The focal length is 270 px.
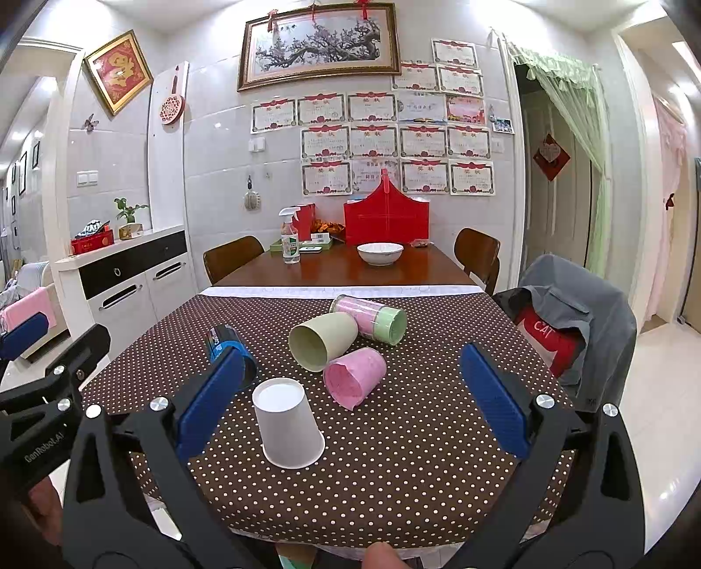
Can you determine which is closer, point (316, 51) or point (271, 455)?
point (271, 455)

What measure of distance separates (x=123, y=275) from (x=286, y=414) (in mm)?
1357

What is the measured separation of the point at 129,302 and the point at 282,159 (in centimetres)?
115.6

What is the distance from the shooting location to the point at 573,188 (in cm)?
154.6

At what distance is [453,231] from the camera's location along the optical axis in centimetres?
145.9

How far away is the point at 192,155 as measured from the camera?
1424 millimetres

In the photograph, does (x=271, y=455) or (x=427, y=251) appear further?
(x=427, y=251)

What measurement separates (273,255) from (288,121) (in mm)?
797

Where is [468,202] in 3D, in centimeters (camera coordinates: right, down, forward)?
(65.9, -38.5, 140.6)

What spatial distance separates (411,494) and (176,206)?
192.1 centimetres

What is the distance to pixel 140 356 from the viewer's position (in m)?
0.399

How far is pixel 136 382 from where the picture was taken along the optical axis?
32.6 centimetres

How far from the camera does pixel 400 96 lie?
1.261 m

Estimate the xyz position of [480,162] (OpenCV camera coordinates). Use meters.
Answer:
(0.728, -0.615, 1.332)

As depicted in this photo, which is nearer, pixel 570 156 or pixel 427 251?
pixel 427 251

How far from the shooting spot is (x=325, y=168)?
1.413 m

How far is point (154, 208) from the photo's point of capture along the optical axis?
4.970 ft
